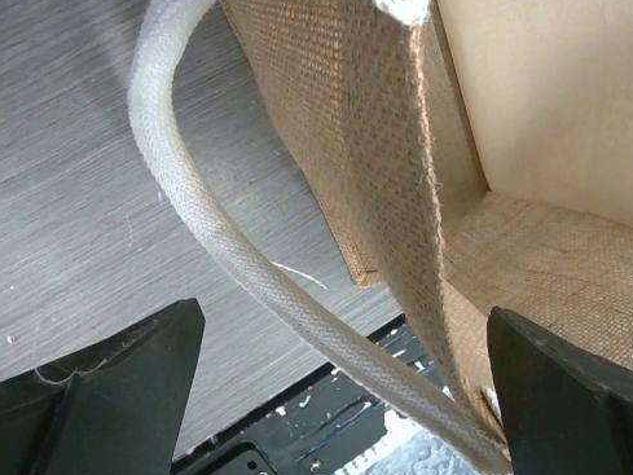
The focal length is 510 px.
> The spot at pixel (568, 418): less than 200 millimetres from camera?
yes
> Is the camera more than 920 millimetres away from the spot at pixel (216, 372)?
no
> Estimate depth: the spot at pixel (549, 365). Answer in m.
around 0.100 metres
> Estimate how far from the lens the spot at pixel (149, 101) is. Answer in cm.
around 15.9 centimetres
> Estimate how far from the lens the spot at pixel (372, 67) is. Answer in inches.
around 3.2 inches
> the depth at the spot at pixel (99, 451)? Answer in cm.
around 9.0 centimetres
